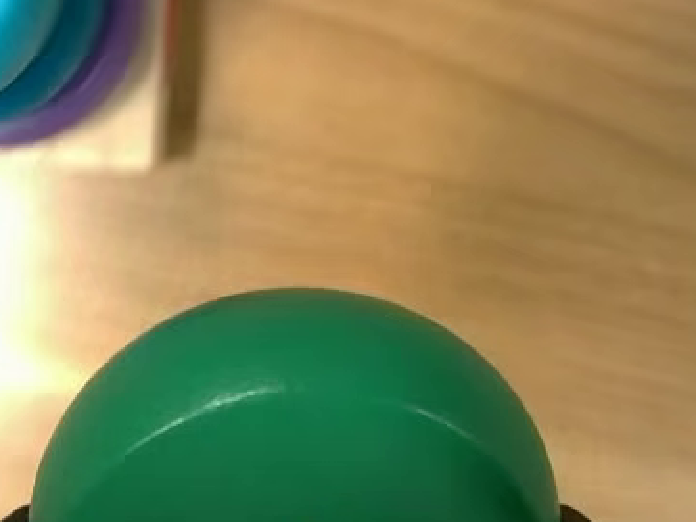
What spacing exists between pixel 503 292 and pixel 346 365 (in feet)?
0.54

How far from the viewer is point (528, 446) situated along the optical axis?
3.14 inches

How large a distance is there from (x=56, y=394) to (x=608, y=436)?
0.567ft

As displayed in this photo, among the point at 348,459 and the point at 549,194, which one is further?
the point at 549,194

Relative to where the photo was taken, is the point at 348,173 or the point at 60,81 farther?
the point at 348,173

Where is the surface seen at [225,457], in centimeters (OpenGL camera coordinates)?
(-1.2, -1.9, -7.0)

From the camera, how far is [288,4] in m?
0.21

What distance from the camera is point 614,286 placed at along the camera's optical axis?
0.23m

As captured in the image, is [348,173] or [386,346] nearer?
[386,346]

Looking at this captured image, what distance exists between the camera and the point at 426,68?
0.21 metres

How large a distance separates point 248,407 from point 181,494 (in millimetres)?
12

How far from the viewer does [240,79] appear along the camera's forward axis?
21.0 centimetres

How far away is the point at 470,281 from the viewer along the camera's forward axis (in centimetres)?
22.6

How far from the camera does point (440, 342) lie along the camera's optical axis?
7.9 cm

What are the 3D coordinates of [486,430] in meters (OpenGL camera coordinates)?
(0.014, -0.017, -0.075)

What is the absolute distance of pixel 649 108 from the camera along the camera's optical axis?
22.0 centimetres
